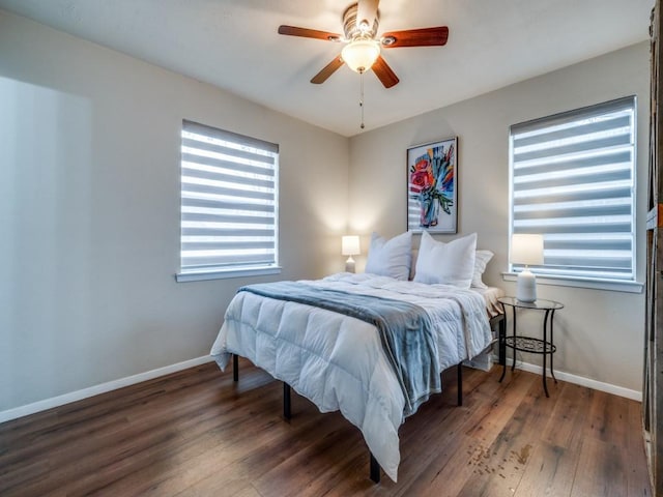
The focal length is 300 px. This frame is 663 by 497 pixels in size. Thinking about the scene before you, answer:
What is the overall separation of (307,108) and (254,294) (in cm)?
220

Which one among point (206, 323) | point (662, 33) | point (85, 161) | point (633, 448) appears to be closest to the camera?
point (662, 33)

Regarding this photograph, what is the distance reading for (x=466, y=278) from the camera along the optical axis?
8.76 ft

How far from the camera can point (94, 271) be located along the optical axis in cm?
230

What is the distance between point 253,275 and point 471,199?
2.43 metres

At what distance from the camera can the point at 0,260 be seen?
1950 mm

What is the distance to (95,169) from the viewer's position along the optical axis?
2293mm

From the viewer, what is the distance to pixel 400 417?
56.2 inches

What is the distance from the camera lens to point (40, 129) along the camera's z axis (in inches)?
81.7

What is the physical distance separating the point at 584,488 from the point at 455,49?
2.81m

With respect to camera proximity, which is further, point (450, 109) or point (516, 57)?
point (450, 109)

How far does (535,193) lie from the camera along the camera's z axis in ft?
8.89

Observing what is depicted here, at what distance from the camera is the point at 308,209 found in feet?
12.5

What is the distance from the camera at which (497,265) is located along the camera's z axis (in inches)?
116

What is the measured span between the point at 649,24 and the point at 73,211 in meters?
4.19

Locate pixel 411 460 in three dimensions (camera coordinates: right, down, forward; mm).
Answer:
(430, 1136, 1620)

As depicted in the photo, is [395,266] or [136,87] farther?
[395,266]

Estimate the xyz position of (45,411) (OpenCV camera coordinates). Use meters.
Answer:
(-1.96, 1.12, 2.07)

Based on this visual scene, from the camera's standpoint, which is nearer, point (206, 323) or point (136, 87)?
point (136, 87)

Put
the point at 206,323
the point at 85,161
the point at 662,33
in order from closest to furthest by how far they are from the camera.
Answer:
the point at 662,33 → the point at 85,161 → the point at 206,323

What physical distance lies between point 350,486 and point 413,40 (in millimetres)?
2442

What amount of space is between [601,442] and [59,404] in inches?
139

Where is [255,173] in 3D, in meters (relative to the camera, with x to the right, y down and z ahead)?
(-0.83, -0.81, 3.28)
